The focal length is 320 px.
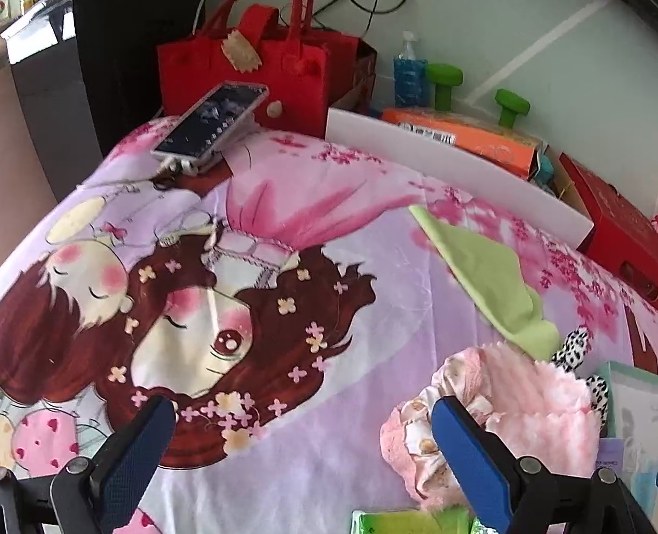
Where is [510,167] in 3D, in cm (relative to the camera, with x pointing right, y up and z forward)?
(23.8, 13.7, 35.5)

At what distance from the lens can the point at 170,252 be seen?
9.01 inches

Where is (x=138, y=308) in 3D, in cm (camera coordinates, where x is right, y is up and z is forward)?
(-13.4, -2.6, 19.4)

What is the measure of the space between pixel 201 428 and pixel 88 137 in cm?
52.9

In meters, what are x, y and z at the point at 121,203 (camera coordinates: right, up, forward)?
(-0.189, 0.066, 0.247)

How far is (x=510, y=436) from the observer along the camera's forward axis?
14.5 cm

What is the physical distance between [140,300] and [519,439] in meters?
0.267

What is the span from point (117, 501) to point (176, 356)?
0.138m

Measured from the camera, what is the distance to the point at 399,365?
0.200m

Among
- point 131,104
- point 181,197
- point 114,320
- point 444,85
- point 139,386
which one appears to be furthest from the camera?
point 444,85

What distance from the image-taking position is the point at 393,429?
16.2cm

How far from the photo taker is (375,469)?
6.00 inches

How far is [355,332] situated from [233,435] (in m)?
0.104

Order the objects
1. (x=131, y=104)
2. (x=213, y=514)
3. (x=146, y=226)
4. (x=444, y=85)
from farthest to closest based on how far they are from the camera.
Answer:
1. (x=444, y=85)
2. (x=131, y=104)
3. (x=146, y=226)
4. (x=213, y=514)

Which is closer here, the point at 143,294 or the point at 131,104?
the point at 143,294

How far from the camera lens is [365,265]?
25.5 centimetres

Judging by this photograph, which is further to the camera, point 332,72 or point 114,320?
point 332,72

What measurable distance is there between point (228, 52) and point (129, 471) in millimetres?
494

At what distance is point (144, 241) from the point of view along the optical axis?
9.00 inches

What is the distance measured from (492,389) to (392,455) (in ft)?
0.262

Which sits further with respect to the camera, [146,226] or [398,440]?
[146,226]

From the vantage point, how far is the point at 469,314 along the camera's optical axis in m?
0.239

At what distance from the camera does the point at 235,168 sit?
0.325 metres
